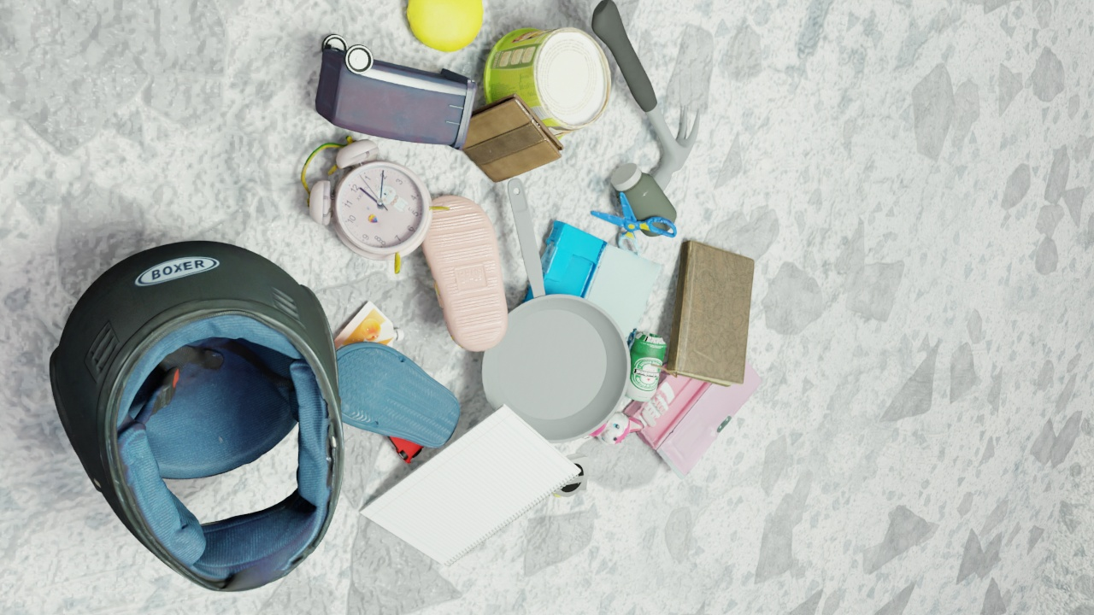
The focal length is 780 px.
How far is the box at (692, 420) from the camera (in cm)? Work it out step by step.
Opposite edges: (659, 456), (750, 365)
True span across the line of sight ≈ 21.4 cm
Span in the image = √((750 - 659)² + (456 - 365)²) = 129 px
Depth = focal length × true span / span in the image = 780 × 21.4 / 129 = 129.4 cm
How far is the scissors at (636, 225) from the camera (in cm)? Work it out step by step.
Opposite edges: (590, 212), (677, 231)
True span across the line of sight ≈ 12.7 cm
Span in the image = √((677 - 590)² + (231 - 212)²) = 89 px
Depth = focal length × true span / span in the image = 780 × 12.7 / 89 = 111.3 cm
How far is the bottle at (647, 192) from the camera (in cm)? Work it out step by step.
Opposite edges: (626, 162), (673, 223)
True span across the line of sight ≈ 11.0 cm
Span in the image = √((673 - 626)² + (223 - 162)²) = 77 px
Depth = focal length × true span / span in the image = 780 × 11.0 / 77 = 111.4 cm
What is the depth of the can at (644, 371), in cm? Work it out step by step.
Opposite edges: (650, 333), (639, 401)
True span across the line of sight ≈ 10.7 cm
Span in the image = √((650 - 639)² + (401 - 333)²) = 69 px
Depth = focal length × true span / span in the image = 780 × 10.7 / 69 = 121.0 cm
